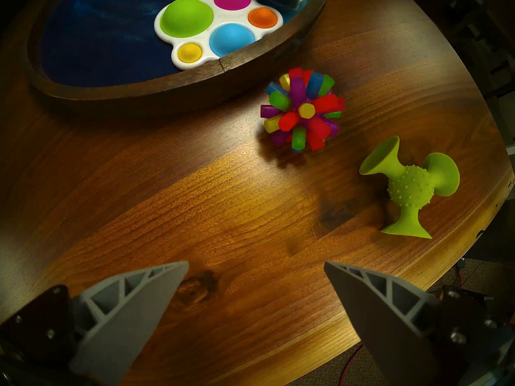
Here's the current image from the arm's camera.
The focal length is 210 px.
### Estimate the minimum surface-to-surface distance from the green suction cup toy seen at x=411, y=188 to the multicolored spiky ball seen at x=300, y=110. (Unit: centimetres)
4.8 centimeters

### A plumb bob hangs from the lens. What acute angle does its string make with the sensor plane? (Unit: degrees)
81°

